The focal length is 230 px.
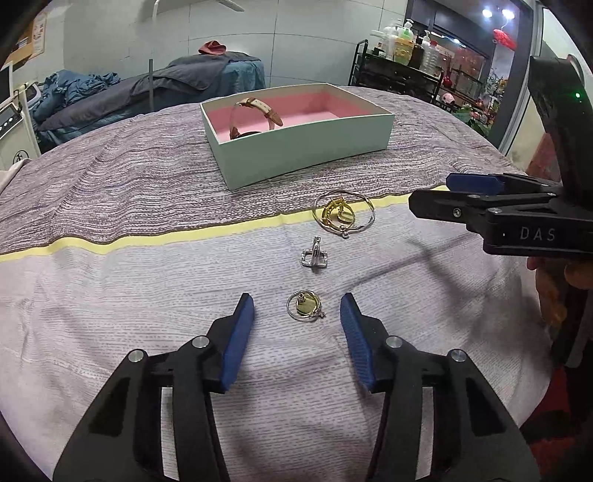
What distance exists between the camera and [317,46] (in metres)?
0.966

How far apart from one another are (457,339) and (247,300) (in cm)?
12.3

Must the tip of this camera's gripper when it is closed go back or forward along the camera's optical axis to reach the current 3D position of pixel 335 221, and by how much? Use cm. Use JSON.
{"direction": "forward", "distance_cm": 4.1}

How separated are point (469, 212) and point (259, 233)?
13.6cm

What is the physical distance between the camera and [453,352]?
63 mm

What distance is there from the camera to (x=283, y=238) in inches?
6.35

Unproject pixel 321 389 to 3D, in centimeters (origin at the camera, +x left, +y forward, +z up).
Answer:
(-1.2, 8.9, -6.9)

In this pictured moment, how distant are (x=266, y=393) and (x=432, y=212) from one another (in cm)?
13.5

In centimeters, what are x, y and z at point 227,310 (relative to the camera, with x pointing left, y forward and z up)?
(3.9, 12.0, -4.0)

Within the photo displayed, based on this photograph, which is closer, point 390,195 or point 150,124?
point 390,195

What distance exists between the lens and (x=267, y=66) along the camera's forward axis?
3.580ft

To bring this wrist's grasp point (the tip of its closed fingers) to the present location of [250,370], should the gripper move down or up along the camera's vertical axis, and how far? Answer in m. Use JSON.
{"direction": "down", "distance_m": 0.026}

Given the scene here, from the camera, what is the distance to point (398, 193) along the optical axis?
198 millimetres

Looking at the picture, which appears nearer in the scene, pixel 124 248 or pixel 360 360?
pixel 360 360

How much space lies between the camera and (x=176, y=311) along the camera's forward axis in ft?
0.376

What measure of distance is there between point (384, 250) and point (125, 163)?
0.301m

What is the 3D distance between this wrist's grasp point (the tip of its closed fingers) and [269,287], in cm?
1.7

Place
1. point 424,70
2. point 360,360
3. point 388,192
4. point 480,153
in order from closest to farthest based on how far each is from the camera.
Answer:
1. point 360,360
2. point 388,192
3. point 480,153
4. point 424,70

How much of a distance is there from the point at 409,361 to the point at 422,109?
56.5cm

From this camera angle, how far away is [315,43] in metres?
0.953

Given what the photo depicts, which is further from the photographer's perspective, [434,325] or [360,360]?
[434,325]

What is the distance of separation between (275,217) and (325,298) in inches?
2.98

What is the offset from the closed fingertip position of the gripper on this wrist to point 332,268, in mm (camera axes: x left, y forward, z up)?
(-23, 13, 16)

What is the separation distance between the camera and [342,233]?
162 millimetres

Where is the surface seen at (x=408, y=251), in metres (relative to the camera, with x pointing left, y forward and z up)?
(-0.080, 0.149, -0.009)

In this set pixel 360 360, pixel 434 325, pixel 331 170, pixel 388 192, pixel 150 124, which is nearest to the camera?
pixel 360 360

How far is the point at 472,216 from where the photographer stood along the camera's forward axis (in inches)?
3.50
